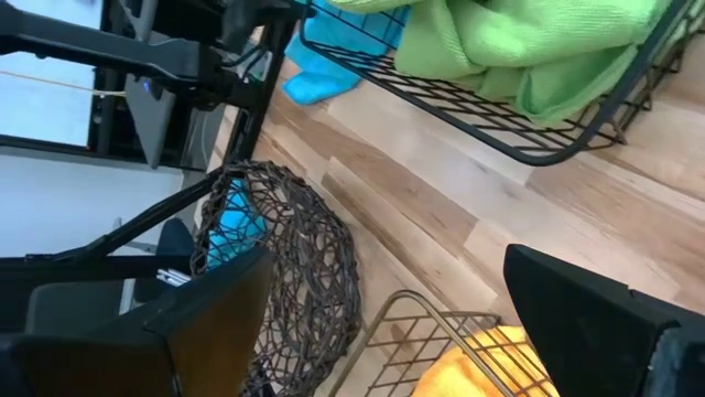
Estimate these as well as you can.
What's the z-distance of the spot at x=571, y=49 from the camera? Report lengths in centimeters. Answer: Approximately 19.2 cm
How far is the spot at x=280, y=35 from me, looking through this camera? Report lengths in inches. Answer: Approximately 24.0 in
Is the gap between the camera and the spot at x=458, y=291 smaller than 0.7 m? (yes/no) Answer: Yes
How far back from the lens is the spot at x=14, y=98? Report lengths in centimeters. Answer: Approximately 235.9 cm
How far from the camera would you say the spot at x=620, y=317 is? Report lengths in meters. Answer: Approximately 0.065 m
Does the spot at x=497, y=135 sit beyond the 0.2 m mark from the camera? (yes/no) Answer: Yes
